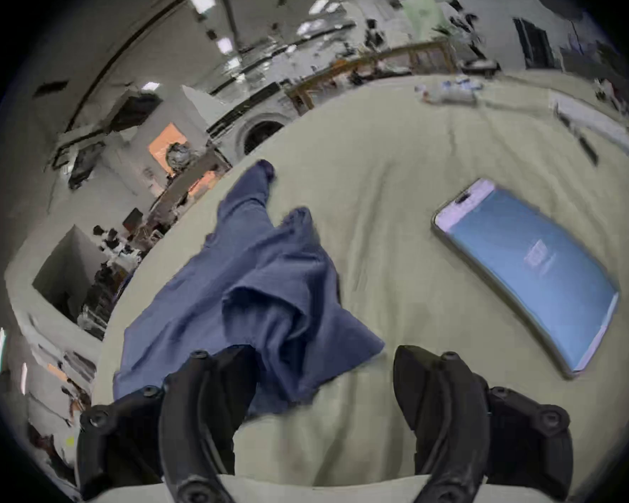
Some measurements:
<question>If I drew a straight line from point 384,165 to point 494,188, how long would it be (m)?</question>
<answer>Just about 0.130 m.</answer>
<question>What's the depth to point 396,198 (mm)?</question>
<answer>About 174 mm.</answer>
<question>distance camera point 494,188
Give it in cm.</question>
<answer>About 11.4 cm.</answer>
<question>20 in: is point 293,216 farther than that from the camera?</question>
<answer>no</answer>
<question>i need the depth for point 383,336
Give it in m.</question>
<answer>About 0.112 m.</answer>
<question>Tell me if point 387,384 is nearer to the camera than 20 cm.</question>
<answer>yes</answer>
